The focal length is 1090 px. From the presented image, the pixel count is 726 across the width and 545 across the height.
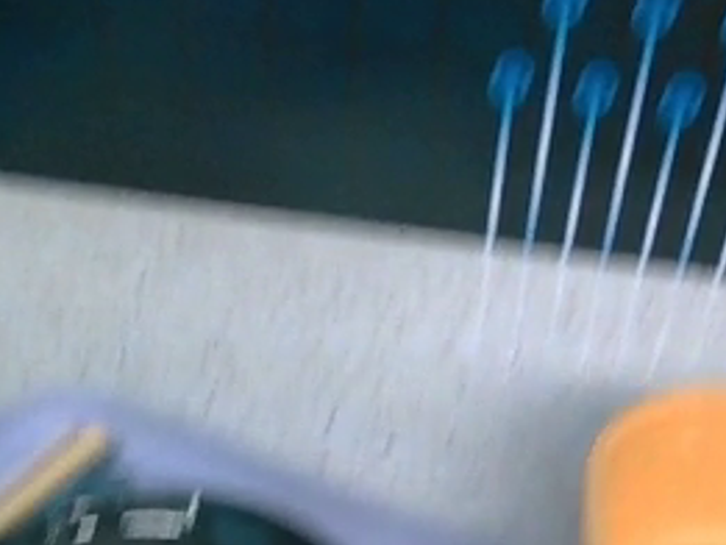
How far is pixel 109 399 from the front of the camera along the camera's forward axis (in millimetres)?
419

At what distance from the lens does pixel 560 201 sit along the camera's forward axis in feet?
1.656

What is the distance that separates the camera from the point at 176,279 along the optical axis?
19.38 inches

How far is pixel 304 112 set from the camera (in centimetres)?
50.6

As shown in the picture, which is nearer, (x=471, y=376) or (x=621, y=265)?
(x=471, y=376)

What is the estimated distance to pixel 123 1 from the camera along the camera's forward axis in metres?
0.492

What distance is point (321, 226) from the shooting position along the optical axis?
53.1cm

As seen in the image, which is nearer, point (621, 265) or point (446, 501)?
point (446, 501)

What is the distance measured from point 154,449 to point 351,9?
204mm

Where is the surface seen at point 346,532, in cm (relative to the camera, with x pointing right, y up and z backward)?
(-0.6, -9.0, -36.9)

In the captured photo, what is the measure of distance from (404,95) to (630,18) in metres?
0.103

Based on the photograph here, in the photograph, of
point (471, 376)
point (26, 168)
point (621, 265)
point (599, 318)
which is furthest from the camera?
point (26, 168)

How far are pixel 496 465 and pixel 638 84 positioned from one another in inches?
7.06

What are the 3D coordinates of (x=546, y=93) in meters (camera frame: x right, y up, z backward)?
(0.080, 0.077, -0.477)

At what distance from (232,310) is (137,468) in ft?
0.338

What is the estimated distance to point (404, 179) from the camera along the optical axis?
0.514 m

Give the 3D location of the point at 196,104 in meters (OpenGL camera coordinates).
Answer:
(-0.076, 0.076, -0.514)

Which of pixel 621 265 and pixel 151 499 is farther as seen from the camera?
pixel 621 265

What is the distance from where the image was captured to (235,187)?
0.535 metres

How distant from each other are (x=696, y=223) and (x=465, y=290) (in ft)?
0.368

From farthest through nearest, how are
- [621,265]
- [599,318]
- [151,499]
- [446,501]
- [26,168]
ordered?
1. [26,168]
2. [621,265]
3. [599,318]
4. [446,501]
5. [151,499]

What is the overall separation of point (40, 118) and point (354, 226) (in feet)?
0.517

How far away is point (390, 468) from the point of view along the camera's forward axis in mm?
401
